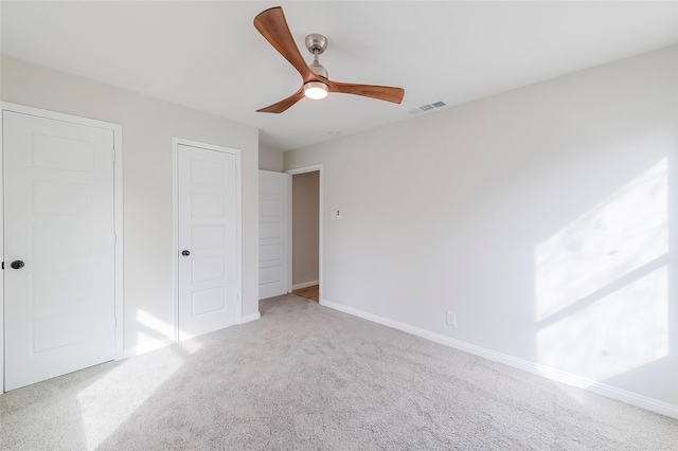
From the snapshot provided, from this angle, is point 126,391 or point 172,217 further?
point 172,217

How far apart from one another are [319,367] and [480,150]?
256cm

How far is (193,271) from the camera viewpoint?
316cm

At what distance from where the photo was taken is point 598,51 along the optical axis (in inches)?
79.0

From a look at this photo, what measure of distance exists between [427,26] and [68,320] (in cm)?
358

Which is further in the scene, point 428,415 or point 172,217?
point 172,217

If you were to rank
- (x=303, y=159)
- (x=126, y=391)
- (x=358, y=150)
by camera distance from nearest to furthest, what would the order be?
(x=126, y=391) → (x=358, y=150) → (x=303, y=159)

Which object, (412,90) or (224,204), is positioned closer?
(412,90)

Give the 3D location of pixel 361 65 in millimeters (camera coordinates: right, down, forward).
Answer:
(176, -1242, 2188)

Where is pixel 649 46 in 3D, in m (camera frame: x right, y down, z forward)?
(2.14, -1.24, 1.95)

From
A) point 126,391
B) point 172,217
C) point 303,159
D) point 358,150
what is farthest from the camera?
point 303,159

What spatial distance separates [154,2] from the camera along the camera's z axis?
1594 millimetres

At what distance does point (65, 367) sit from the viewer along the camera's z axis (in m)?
2.40

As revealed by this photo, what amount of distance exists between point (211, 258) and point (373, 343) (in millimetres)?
2078

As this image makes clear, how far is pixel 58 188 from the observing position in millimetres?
2342

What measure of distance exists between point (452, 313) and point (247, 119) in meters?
3.22

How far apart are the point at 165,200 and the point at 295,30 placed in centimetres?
215

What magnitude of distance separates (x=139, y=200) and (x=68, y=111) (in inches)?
34.6

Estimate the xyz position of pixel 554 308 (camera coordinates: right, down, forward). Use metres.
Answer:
(1.83, 0.71, 2.40)

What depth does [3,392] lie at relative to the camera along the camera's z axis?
6.98 feet

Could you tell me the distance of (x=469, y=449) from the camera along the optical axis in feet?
5.48

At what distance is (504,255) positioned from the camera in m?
2.65

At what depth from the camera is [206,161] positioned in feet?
10.6
